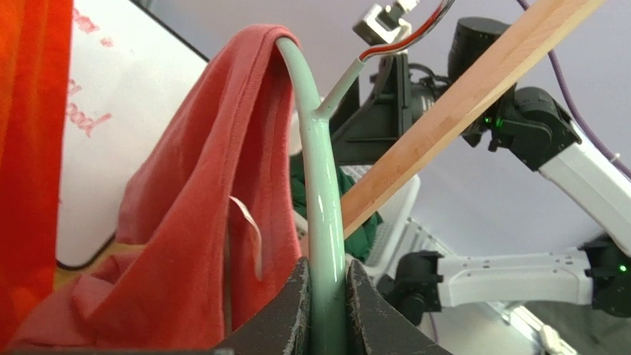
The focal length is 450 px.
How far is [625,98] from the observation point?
2.371 ft

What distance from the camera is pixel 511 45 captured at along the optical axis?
0.26 meters

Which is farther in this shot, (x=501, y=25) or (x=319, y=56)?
(x=319, y=56)

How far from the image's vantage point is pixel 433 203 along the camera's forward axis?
3.118 feet

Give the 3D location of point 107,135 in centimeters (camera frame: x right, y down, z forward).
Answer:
(-24.1, -4.8, 53.8)

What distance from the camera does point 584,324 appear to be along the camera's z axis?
2.88 meters

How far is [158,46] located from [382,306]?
55.6 cm

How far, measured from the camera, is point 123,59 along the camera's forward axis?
565 millimetres

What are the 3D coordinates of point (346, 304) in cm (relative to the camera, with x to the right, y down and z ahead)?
(0.9, 3.5, 12.0)

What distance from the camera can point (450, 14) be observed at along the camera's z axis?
2.572 ft

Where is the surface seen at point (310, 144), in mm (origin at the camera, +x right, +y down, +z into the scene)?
(-1, -11, 152)

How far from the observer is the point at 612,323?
304.9 centimetres

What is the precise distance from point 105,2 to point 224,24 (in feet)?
1.33

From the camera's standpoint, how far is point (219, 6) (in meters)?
0.95

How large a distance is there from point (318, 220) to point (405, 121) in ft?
1.01

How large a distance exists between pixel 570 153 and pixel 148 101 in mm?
482

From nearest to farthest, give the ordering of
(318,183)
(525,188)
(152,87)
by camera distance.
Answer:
(318,183) → (152,87) → (525,188)

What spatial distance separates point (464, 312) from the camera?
2.821 feet

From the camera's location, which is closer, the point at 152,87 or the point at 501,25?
the point at 501,25

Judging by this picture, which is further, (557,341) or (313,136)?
(557,341)

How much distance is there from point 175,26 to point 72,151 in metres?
0.57

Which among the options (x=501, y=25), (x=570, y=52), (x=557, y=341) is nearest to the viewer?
(x=501, y=25)

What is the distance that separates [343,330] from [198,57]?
1.746ft
